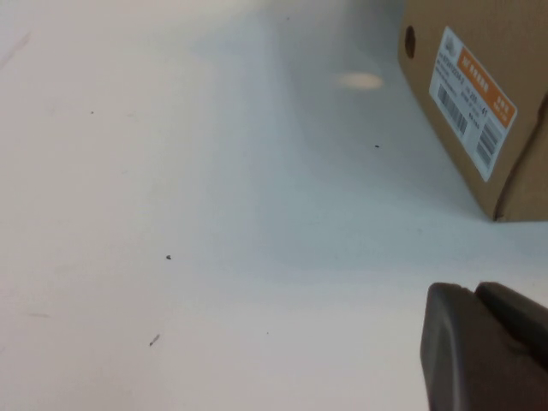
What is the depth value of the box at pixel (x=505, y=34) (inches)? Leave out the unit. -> 11.1
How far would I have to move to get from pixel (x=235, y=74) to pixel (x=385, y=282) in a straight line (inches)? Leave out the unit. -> 9.2
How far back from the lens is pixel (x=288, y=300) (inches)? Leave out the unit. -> 10.2
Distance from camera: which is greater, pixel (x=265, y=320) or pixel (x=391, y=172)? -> pixel (x=391, y=172)
